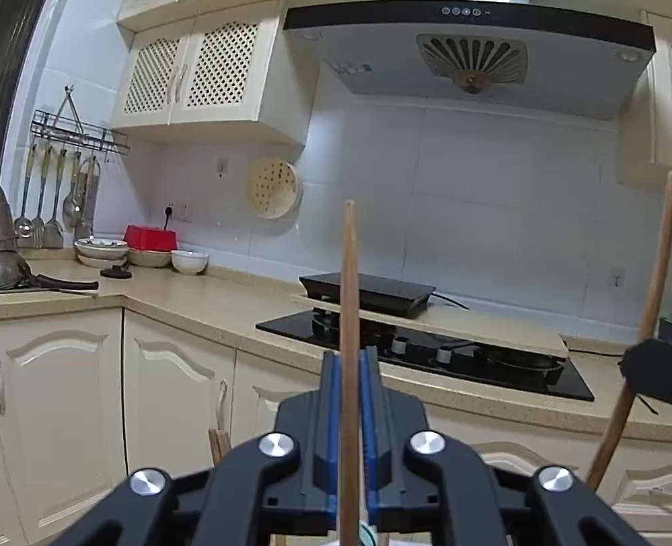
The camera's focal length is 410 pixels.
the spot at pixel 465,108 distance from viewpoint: 48.6 inches.
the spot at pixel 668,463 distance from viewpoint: 21.6 inches.
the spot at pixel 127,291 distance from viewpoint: 43.0 inches.
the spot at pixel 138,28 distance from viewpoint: 54.0 inches.
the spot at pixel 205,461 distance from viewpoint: 38.1 inches.
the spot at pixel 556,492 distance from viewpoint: 2.4 inches.
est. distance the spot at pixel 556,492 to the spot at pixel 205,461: 42.6 inches.
